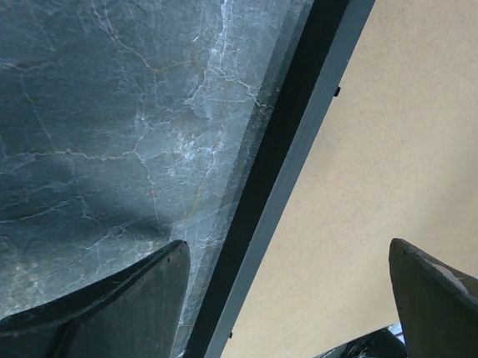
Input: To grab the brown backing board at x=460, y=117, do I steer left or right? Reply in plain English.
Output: For alignment with the brown backing board at x=460, y=117, the direction of travel is right.
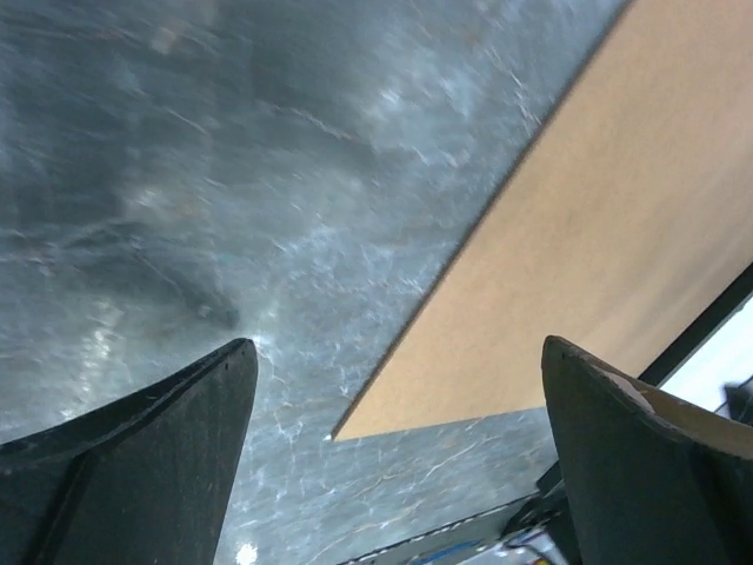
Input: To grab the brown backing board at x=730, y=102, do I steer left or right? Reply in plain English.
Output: For alignment with the brown backing board at x=730, y=102, the direction of travel is right.
